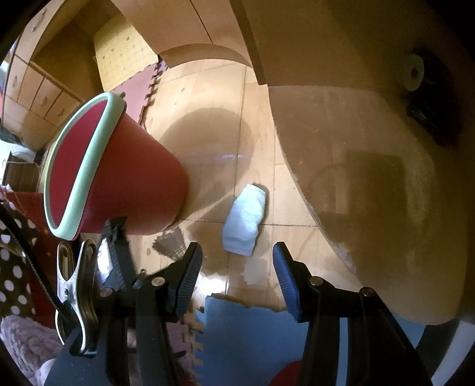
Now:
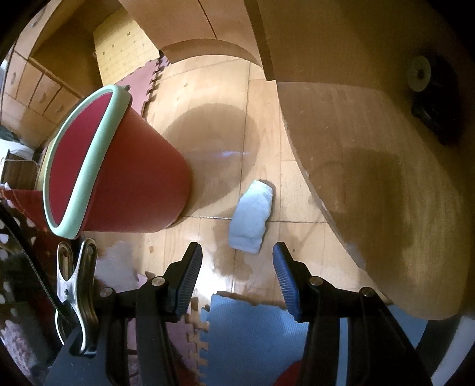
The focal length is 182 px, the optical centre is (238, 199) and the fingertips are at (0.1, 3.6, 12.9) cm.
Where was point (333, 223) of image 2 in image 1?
[322, 227]
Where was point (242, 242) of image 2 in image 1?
[236, 245]
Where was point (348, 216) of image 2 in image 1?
[338, 219]
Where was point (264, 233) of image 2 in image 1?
[257, 236]
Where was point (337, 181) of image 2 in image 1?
[328, 184]
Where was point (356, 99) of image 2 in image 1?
[349, 101]
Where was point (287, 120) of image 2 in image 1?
[277, 124]
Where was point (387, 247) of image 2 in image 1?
[379, 250]
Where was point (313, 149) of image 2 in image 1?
[303, 153]
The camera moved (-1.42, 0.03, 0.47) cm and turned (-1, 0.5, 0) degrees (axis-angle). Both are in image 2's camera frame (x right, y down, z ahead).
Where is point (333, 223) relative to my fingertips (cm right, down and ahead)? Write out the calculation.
Same point in image 1: (322, 227)
Lens distortion: too large to triangulate
Depth by eye ≈ 18.5 cm
Right of the camera ≈ 10.8 cm
Down from the camera ≈ 2.7 cm
From the fingertips = (right, down, depth) − fingertips = (10.8, 2.7, 18.5) − (0.1, 3.6, 12.9) = (10.7, -0.9, 5.6) cm
Would closing now pinch that exact spot? no
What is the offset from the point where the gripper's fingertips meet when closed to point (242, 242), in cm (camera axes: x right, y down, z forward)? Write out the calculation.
Same point in image 1: (236, 245)
Lens distortion: small
With the camera's turn undone = (236, 245) rotated by (1, -0.5, 0) degrees = (234, 242)
Parallax in x = 234 − 242 = -8 px, too small to triangulate
Depth by eye ≈ 31.5 cm
Right of the camera ≈ 0.7 cm
Down from the camera ≈ 7.6 cm
From the fingertips = (right, down, depth) − fingertips = (0.7, 7.6, 31.5) − (0.1, 3.6, 12.9) = (0.6, 4.0, 18.6) cm
Would closing now pinch that exact spot? no
